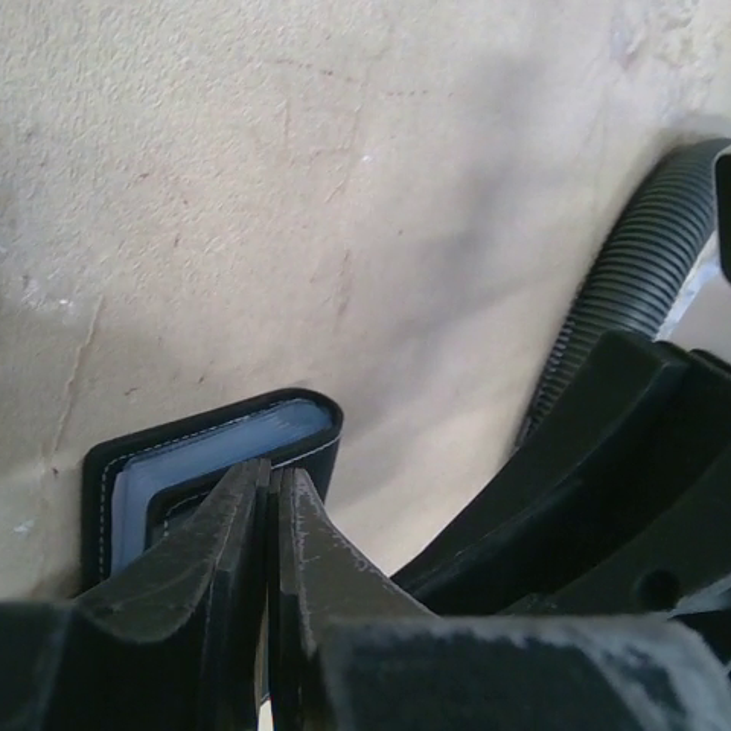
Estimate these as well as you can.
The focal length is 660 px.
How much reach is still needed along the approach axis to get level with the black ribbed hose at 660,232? 8.5 inches
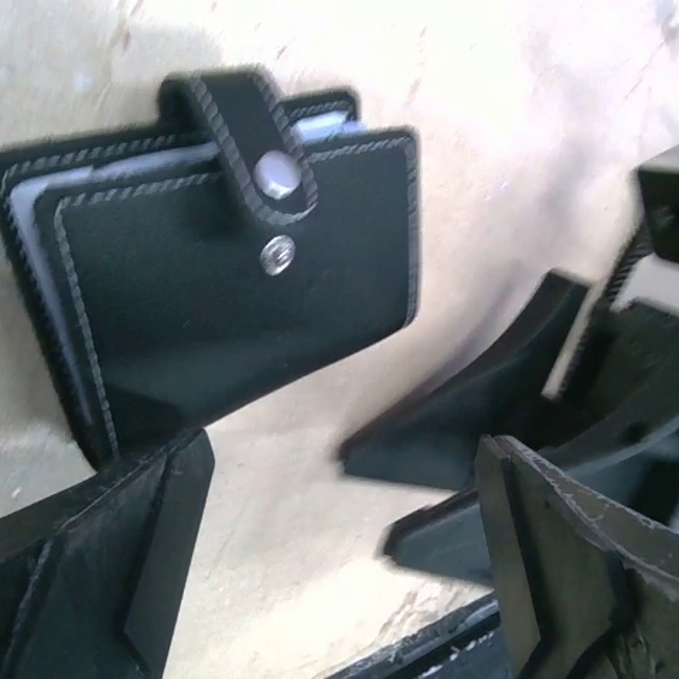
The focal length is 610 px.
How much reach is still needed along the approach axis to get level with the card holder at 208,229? 1.2 inches
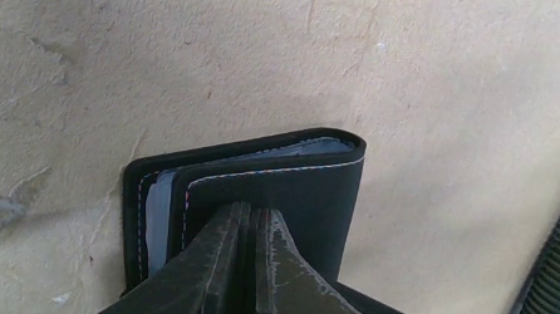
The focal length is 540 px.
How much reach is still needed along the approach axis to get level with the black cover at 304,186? 0.8 inches
